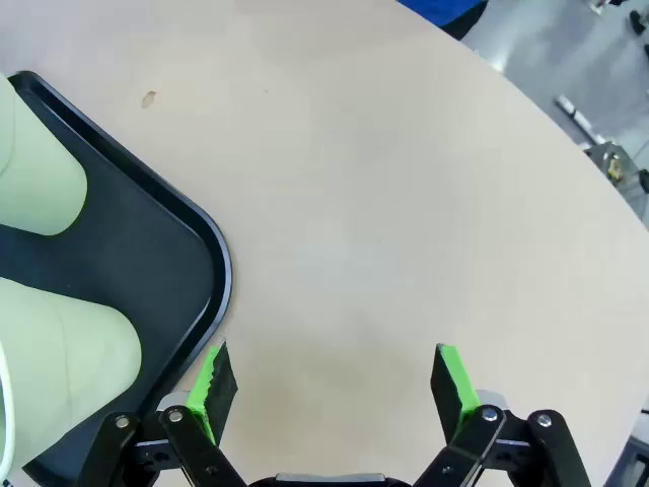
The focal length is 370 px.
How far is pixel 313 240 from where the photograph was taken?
0.258 metres

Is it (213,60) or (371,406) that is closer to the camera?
(371,406)

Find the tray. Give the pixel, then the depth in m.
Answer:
(208, 264), 0.240 m

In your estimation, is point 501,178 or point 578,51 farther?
point 578,51

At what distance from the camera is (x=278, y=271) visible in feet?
0.824

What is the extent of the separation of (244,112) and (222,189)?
65 millimetres

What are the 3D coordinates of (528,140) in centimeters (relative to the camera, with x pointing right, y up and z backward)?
(18.9, 10.5, -30.1)

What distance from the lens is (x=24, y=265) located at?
222 mm

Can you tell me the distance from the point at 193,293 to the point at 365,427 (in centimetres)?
15.2

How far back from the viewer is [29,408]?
8.4 centimetres

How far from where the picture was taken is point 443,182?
279 millimetres

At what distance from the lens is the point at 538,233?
28.6 cm

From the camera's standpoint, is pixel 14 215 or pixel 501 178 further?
pixel 501 178

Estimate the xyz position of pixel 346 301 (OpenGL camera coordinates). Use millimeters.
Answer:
(13, -34, -255)

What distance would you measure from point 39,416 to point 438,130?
1.039 feet

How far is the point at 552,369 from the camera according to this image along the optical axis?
26.9cm

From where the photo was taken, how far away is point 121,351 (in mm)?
195

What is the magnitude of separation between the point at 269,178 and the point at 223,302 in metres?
0.094
